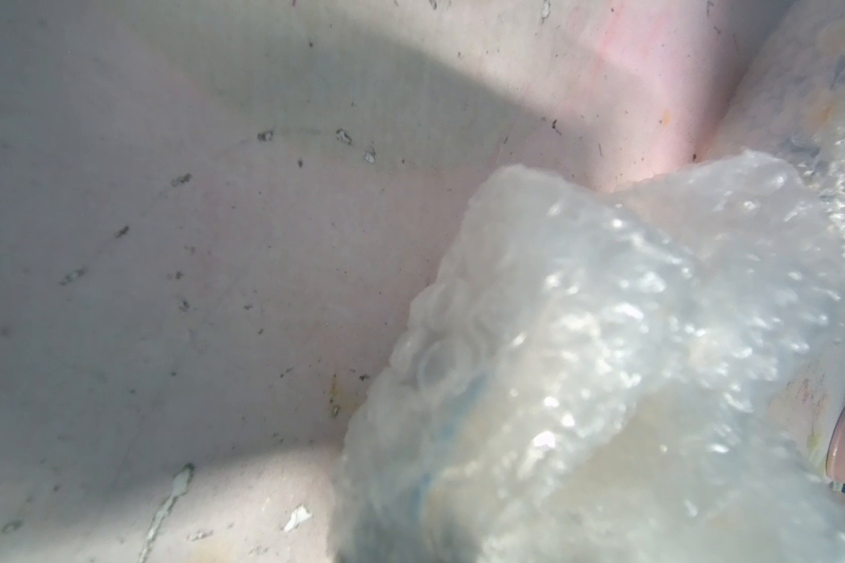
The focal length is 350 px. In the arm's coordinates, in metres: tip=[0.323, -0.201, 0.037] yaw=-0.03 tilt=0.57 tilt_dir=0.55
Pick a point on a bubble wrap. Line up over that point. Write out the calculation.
Bubble wrap: at (818, 108)
Where the gripper would land: (369, 420)
Gap right in the picture ≈ 0.180 m
Gap up in the picture ≈ 0.102 m
Picture right, in the arm's axes = (cos(yaw), sin(yaw)) = (cos(-0.03), sin(-0.03)) = (1.000, -0.030)
Picture up, in the arm's axes = (-sin(yaw), cos(yaw)) = (0.030, 1.000)
Move = gap right × picture right + gap up × picture up = 0.180 × (1.000, -0.030) + 0.102 × (0.030, 1.000) = (0.183, 0.097) m
Goal = tip + move = (0.323, -0.201) + (0.183, 0.097) = (0.506, -0.104) m
Length of the move = √(0.183² + 0.097²) = 0.207 m
Lined up before moving (within 0.02 m)? 0.207 ≥ 0.02, so no
